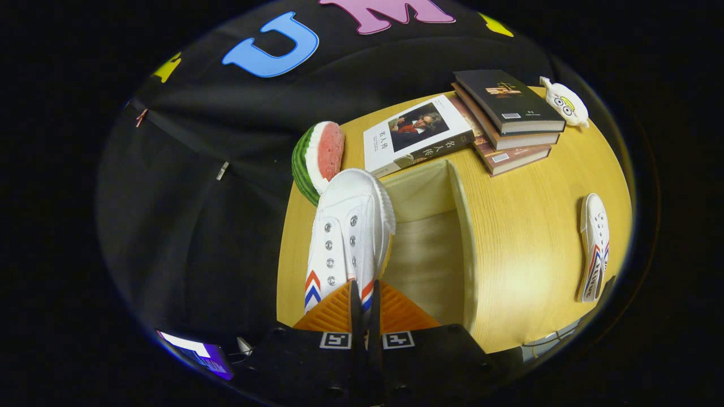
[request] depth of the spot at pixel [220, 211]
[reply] 29.1 inches.
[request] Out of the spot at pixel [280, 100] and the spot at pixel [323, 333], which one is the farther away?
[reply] The spot at pixel [280, 100].
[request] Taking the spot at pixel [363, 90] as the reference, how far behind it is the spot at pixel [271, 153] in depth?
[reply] 10.3 inches.
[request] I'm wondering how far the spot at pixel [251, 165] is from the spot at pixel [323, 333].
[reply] 42.7 inches.
